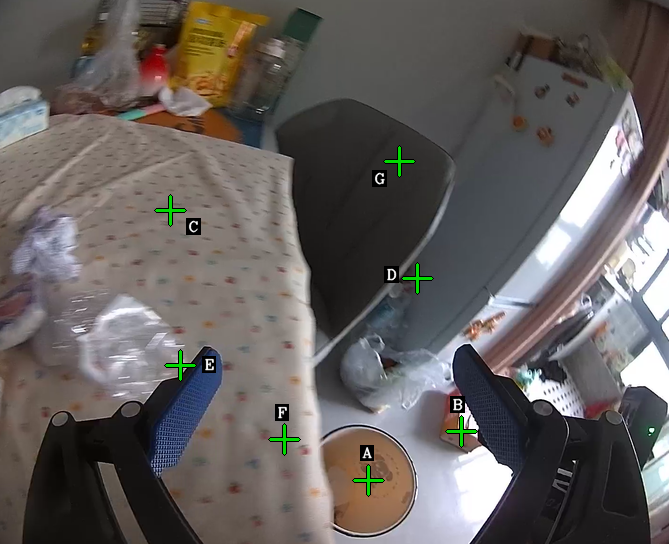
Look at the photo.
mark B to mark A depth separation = 40 centimeters
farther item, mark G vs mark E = mark G
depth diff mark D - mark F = 102 centimeters
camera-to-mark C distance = 28 centimeters
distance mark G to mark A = 78 centimeters
